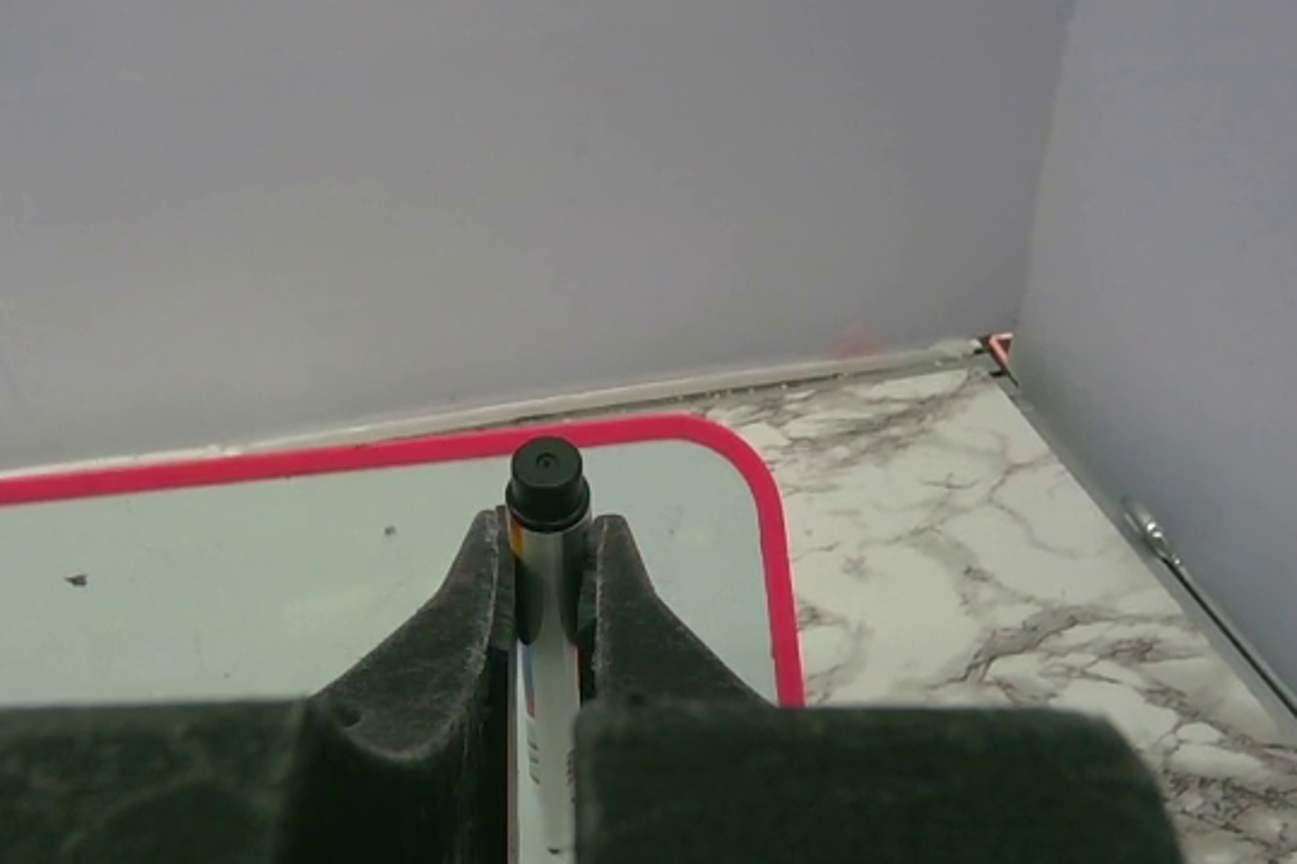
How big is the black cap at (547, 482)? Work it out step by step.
Actual size ≈ 1.2 cm
Edge pixels: (547, 436), (547, 530)
Size in the image = 530 - 436 = 94 px
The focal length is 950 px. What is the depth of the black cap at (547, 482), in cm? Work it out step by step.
Depth = focal length * actual size / size in the image = 950 * 1.2 / 94 = 12.1 cm
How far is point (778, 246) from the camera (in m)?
0.61
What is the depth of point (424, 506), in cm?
20.8
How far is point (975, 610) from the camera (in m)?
0.47
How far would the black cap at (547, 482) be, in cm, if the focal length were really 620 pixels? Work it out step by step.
Depth = focal length * actual size / size in the image = 620 * 1.2 / 94 = 7.9 cm
